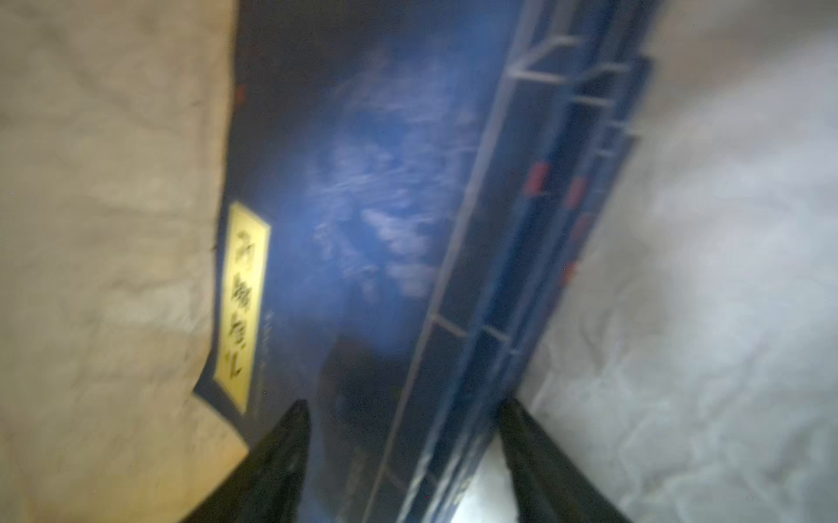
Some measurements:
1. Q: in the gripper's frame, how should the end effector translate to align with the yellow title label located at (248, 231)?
That's 7.4cm to the left and 3.8cm up.
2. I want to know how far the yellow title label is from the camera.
Depth: 13.3cm.
